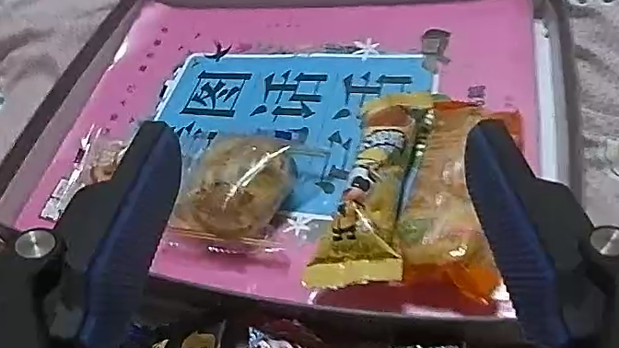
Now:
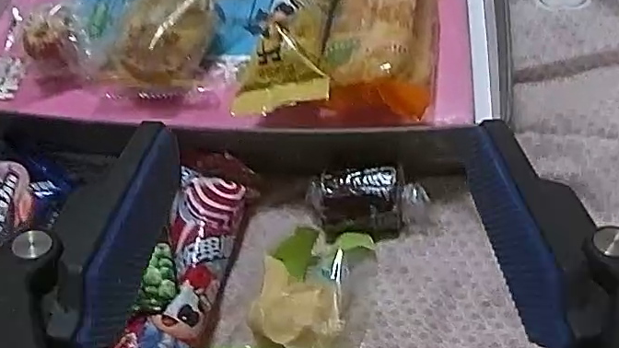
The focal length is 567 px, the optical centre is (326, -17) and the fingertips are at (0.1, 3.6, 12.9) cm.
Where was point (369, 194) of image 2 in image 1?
out of view
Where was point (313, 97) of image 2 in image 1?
[386, 276]
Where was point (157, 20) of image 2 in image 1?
[230, 178]
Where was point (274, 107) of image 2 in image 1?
[345, 282]
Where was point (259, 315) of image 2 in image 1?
out of view
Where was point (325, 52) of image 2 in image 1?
[399, 226]
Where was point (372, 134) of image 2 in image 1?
[441, 319]
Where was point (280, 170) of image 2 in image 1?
[345, 334]
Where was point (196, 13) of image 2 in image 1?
[271, 173]
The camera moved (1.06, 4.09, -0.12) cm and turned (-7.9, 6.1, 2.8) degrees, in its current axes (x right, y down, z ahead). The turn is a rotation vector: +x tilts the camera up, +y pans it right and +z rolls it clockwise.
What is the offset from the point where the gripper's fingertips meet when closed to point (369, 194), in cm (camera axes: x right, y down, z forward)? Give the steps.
In image 1: out of view, so can't triangulate
Depth by eye: about 19.0 cm
Right of the camera: about 1.5 cm
Down from the camera: about 7.4 cm
From the fingertips = (right, down, depth) - fingertips = (1.5, 7.4, 19.0) - (0.1, 3.6, 12.9) = (1.4, 3.8, 6.1) cm
If I closed now, would that point be between the fingertips? no
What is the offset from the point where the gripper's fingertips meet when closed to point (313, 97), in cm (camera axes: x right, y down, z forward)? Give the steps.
In image 1: (386, 276)
Lens distortion: too large to triangulate
Depth by eye: about 21.0 cm
Right of the camera = (x - centre x) * depth / focal length = (313 - 326) * 21.0 / 567 = -0.5 cm
Down from the camera = (y - centre y) * depth / focal length = (97 - (-17)) * 21.0 / 567 = 4.2 cm
From the fingertips = (right, down, depth) - fingertips = (-0.5, 4.2, 21.0) - (0.1, 3.6, 12.9) = (-0.6, 0.6, 8.1) cm
If I closed now, would that point be between the fingertips? no
